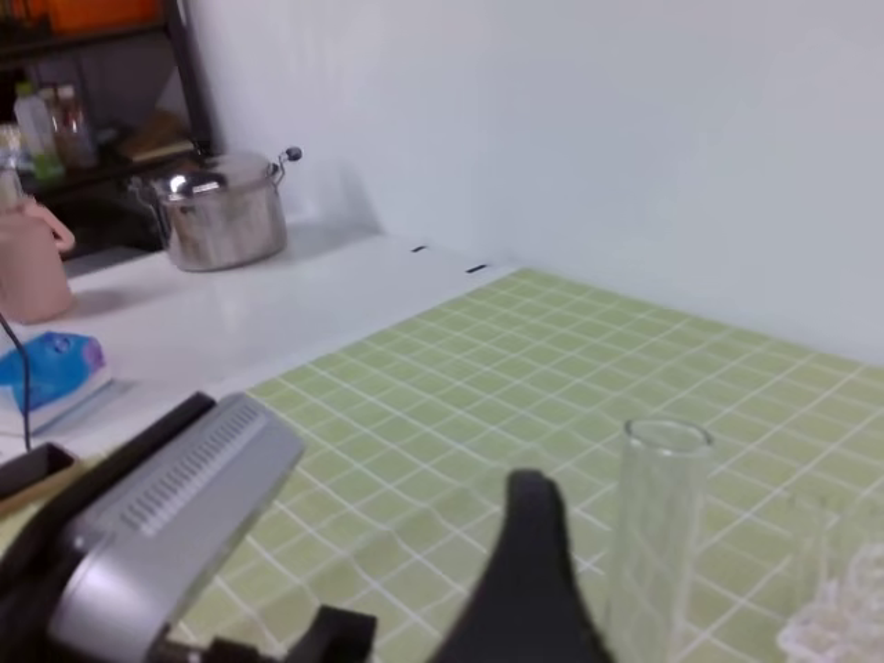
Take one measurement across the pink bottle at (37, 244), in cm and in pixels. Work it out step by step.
True size ≈ 17.5 cm
Edges: (37, 203), (37, 322)
Size in the image = 322 − 203 = 119 px
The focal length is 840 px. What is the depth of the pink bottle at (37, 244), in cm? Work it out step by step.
Distance from the camera = focal length × true size / size in the image = 840 × 17.5 / 119 = 123.5 cm
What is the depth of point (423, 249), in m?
1.325
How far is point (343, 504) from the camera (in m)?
0.679
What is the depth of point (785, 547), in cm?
57.8
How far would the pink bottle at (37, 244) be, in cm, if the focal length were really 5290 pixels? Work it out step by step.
Distance from the camera = focal length × true size / size in the image = 5290 × 17.5 / 119 = 777.9 cm
